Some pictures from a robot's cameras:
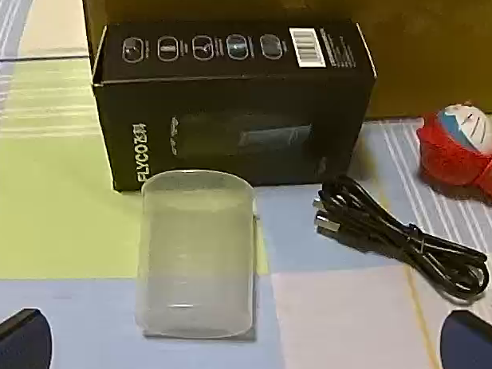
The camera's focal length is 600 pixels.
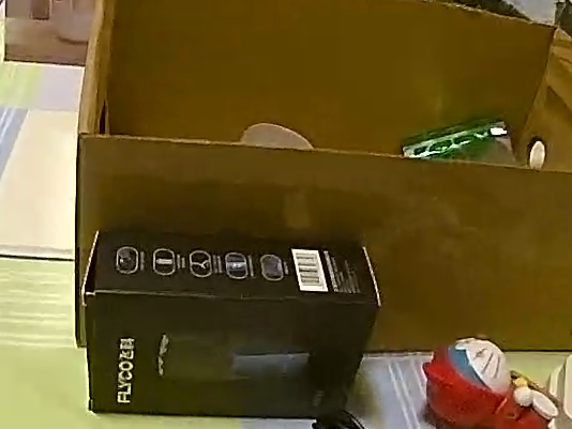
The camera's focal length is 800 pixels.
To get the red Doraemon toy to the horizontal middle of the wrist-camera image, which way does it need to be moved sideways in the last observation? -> Left.
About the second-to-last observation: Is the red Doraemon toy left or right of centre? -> Right.
